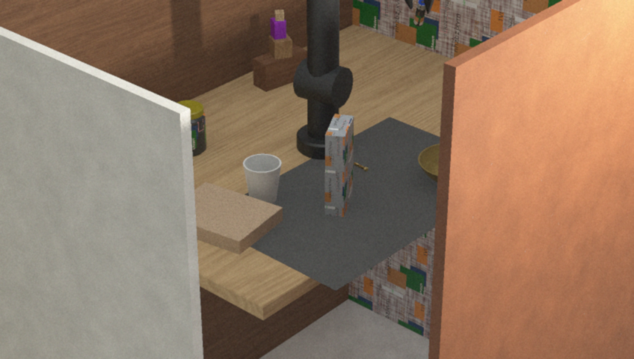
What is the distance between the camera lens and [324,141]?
2683 mm

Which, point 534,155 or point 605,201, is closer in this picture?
point 534,155

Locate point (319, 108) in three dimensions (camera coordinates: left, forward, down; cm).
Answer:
(-0.5, 265.3, -14.3)

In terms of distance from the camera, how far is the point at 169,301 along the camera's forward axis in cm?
211.6

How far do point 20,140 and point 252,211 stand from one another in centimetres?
45.8

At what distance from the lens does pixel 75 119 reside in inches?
82.62

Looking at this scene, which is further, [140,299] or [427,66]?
[427,66]

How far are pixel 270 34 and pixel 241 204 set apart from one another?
27.51 inches

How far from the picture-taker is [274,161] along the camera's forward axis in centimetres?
254.1

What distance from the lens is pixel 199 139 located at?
2.684m

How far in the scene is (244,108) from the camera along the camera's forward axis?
113.85 inches

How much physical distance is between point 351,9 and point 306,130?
636mm

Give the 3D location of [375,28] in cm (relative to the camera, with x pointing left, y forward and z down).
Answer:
(-14.4, 324.3, -36.9)

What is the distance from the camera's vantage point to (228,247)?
2.392 metres

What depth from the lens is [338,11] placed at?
2.568m

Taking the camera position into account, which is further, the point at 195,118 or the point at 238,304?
the point at 195,118

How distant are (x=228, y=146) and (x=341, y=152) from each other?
1.272 ft
